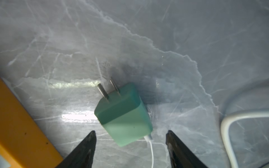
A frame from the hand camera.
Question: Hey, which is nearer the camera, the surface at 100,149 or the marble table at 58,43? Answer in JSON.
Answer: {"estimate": "marble table at 58,43"}

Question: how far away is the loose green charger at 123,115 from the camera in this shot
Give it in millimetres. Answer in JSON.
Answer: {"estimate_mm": 84}

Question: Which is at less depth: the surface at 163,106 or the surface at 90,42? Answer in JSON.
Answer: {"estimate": "surface at 90,42"}

